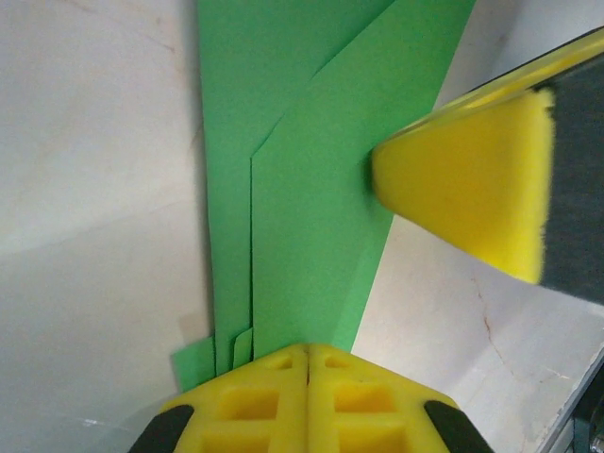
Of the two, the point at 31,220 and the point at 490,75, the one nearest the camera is the point at 31,220.
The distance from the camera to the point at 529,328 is 182 mm.
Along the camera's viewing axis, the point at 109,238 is 63 mm out.
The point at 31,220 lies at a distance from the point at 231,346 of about 45 mm.
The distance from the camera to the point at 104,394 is 67 mm.
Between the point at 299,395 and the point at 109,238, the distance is 43 mm.
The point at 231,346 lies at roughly 80 mm from the camera.
